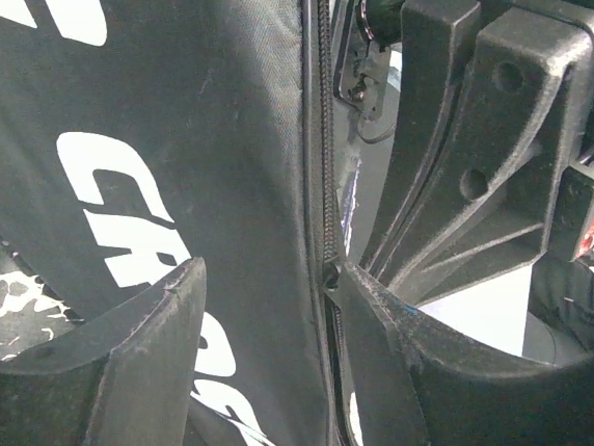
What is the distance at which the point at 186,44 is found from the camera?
142 millimetres

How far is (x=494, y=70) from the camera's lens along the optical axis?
0.11m

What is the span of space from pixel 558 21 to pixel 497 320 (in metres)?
0.69

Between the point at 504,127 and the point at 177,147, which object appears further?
the point at 177,147

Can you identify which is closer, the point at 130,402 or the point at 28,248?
the point at 130,402

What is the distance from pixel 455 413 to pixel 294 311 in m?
0.12

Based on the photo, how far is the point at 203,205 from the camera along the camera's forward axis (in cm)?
17.9

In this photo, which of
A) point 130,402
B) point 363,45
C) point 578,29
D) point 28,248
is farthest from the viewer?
point 363,45

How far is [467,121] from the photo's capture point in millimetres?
127

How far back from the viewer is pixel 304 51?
129 mm

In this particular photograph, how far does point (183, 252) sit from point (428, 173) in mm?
115

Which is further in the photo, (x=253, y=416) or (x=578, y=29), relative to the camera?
(x=253, y=416)

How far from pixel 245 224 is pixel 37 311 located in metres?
0.17

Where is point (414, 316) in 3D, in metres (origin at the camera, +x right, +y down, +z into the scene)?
(0.025, 0.020, 0.098)

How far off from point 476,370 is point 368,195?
0.41 metres

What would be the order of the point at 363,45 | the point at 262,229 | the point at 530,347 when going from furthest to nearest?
the point at 530,347
the point at 363,45
the point at 262,229

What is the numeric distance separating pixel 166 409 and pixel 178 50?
0.359ft

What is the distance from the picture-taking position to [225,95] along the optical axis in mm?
143

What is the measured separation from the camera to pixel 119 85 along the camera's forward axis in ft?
0.55

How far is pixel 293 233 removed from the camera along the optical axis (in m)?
0.15

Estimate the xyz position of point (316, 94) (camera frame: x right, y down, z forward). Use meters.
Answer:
(0.006, -0.038, 0.134)

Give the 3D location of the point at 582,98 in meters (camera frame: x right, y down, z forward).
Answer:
(0.071, -0.031, 0.114)

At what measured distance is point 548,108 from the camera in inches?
4.30
